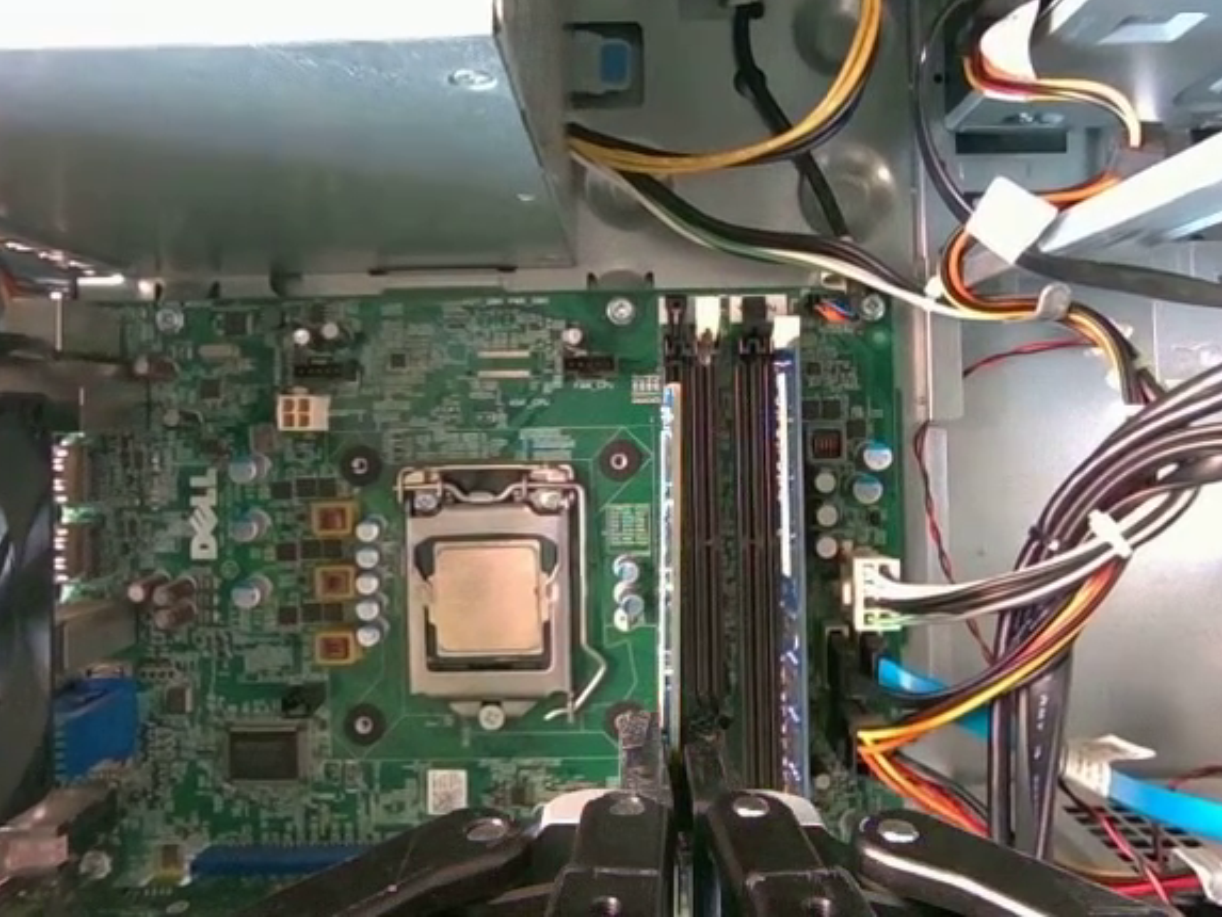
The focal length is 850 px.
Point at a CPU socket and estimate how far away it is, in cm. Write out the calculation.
Position in the image: (491, 532)
Edges: (488, 466), (500, 704)
Span in the image = sqrt((500 - 488)^2 + (704 - 466)^2) = 238 px
Real span: about 6.9 cm
Depth = focal length * real span / span in the image = 850 * 6.9 / 238 = 24.6 cm
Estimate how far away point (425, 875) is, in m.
0.09
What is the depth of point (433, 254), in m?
0.24
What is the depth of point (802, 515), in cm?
22.4
